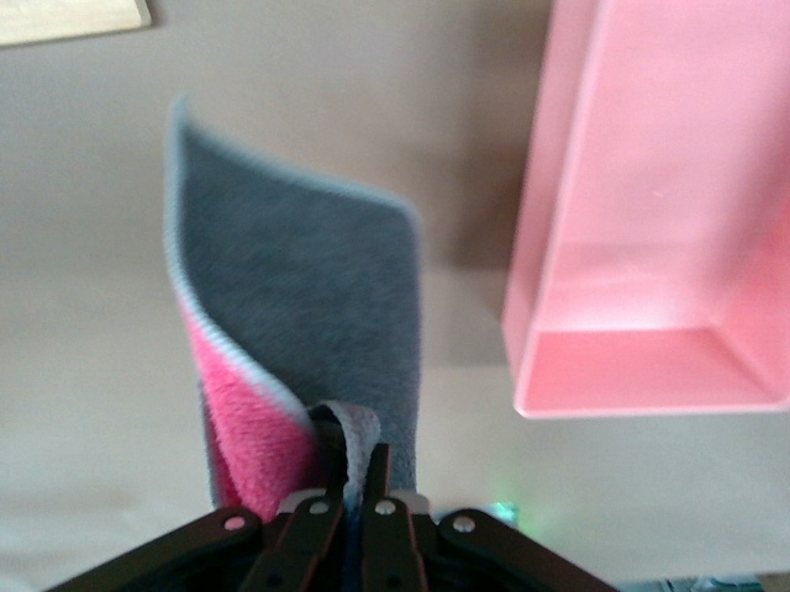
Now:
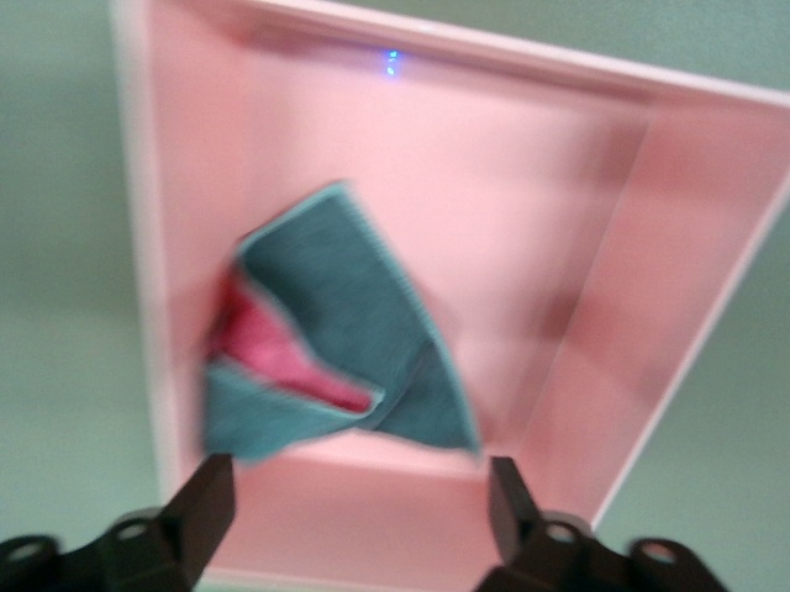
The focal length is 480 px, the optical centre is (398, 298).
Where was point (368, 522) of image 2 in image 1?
[632, 363]
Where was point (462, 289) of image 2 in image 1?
[707, 161]
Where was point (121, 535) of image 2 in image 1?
on the gripper
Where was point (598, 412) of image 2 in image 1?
out of view
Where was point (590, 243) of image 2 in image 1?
out of view
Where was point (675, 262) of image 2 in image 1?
out of view
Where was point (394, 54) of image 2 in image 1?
out of view
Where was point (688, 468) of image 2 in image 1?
out of view
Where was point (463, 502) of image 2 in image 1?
[694, 341]
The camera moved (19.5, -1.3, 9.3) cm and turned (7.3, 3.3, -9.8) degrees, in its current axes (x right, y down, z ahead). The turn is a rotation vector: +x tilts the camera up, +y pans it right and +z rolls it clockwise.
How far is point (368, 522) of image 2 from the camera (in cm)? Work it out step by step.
In image 1: (632, 363)
Lens distortion: small
Without the rotation = (632, 363) rotated by (-7.3, -3.3, 9.8) degrees = (586, 461)
Shift in x = 586 - 368 = 218 px
Pixels from centre = 586 - 398 = 188 px
Depth = (focal length × move right - pixels from centre × move ahead) / shift = (480 × 19.5 - 188 × 9.3) / 218 = (9360 - 1748.4) / 218 = 7611.6 / 218 = 34.9 cm
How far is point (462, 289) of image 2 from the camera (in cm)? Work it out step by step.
In image 1: (707, 161)
Lens distortion: small
Without the rotation = (707, 161) rotated by (-7.3, -3.3, 9.8) degrees = (676, 277)
Shift in x = 676 - 462 = 214 px
Pixels from centre = 676 - 398 = 278 px
Depth = (focal length × move right - pixels from centre × move ahead) / shift = (480 × 19.5 - 278 × 9.3) / 214 = (9360 - 2585.4) / 214 = 6774.6 / 214 = 31.7 cm
